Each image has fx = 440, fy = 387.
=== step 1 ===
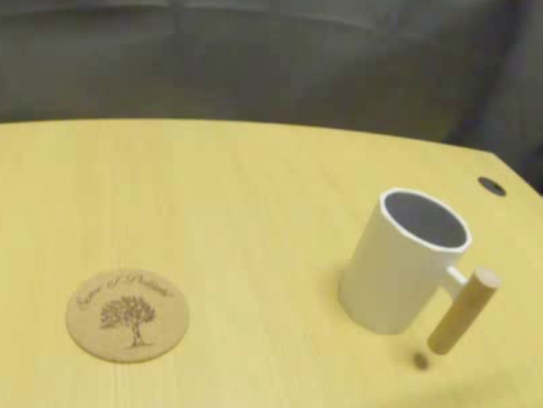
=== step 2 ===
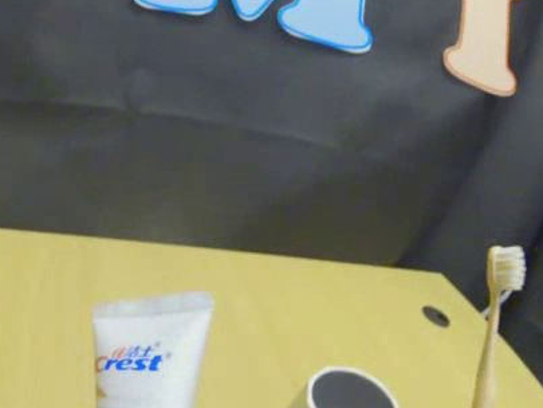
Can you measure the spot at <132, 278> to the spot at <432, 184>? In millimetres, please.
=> 736
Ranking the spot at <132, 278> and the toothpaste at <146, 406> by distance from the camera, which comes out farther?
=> spot at <132, 278>
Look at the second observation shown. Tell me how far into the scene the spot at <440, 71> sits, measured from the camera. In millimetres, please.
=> 885
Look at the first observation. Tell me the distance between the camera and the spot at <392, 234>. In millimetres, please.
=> 343
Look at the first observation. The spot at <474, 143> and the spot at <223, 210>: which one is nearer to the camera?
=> spot at <223, 210>
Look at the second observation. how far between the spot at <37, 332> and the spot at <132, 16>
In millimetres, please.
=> 585
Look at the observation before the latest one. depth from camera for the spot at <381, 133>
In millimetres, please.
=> 962
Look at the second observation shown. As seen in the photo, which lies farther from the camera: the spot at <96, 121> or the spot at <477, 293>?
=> spot at <477, 293>
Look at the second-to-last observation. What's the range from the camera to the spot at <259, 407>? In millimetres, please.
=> 291
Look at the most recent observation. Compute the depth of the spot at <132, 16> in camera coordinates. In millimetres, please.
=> 644
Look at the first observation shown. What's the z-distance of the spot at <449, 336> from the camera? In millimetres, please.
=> 329
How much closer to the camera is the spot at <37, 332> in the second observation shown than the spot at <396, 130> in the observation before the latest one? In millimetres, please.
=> 565
